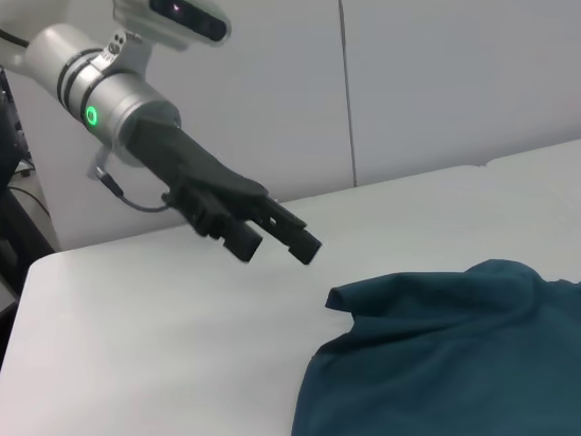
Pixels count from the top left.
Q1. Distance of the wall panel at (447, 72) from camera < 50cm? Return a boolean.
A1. false

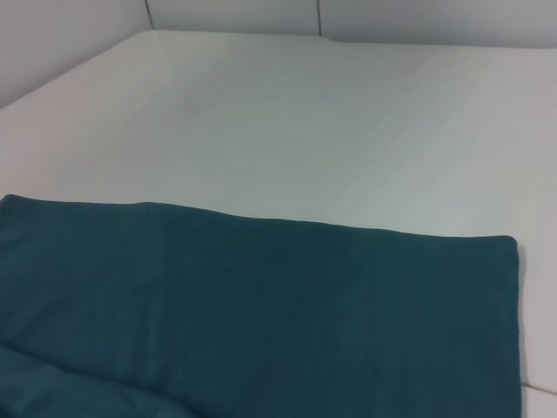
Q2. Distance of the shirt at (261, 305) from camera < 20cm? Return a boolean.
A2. false

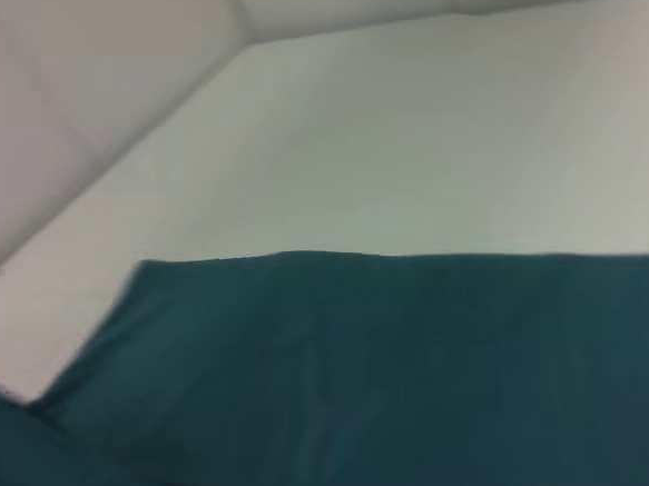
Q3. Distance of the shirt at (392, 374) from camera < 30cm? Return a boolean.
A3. false

